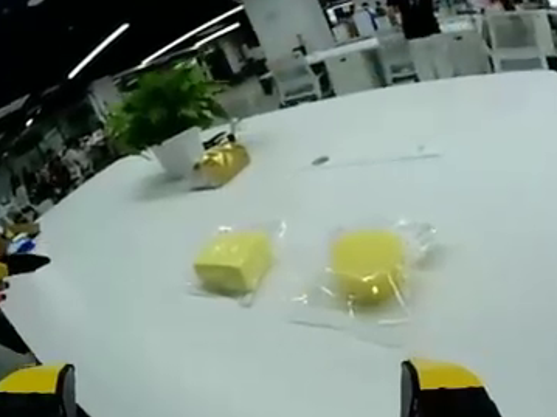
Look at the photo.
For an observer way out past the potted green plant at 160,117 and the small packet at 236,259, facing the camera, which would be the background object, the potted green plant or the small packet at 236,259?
the small packet
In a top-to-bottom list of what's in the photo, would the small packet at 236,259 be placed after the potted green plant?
yes
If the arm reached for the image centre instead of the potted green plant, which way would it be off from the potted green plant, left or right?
right
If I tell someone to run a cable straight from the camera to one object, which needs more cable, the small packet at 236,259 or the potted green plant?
the potted green plant
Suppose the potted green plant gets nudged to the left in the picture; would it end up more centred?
no
